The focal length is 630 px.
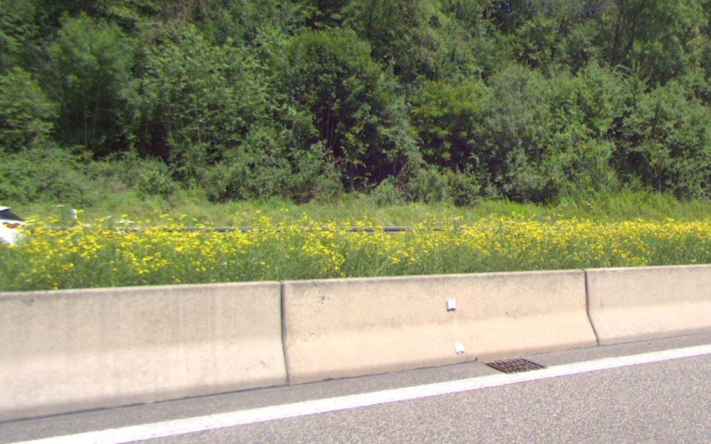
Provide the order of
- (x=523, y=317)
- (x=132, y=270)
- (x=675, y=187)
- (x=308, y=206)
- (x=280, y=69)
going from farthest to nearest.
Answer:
(x=675, y=187) > (x=280, y=69) > (x=308, y=206) > (x=523, y=317) > (x=132, y=270)

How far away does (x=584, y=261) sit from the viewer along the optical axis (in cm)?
721

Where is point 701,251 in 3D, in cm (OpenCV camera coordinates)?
(496, 41, 837)

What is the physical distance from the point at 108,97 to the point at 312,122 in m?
9.92

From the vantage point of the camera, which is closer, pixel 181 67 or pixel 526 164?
pixel 181 67

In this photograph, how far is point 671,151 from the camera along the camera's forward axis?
40.1 m

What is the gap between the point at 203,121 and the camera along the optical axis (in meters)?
33.7

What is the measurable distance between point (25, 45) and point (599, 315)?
36.4 m

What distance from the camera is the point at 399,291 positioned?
6.06 metres

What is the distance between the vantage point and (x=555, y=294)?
6.79m

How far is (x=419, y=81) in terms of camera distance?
42.3 metres

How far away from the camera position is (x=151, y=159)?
31474 millimetres

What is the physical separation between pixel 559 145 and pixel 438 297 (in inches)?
1404

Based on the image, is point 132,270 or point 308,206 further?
point 308,206

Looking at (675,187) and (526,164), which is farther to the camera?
(675,187)

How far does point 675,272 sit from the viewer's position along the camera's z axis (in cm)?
754

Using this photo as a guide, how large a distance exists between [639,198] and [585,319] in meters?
36.2

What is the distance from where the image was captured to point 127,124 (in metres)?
33.7

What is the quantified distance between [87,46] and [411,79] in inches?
802

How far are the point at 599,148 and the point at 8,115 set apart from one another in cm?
3432

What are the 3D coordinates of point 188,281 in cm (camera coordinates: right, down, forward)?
(-133, 46, 539)

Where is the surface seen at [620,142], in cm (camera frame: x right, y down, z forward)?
(1872, -543, 4206)

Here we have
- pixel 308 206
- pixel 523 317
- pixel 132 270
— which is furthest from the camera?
pixel 308 206
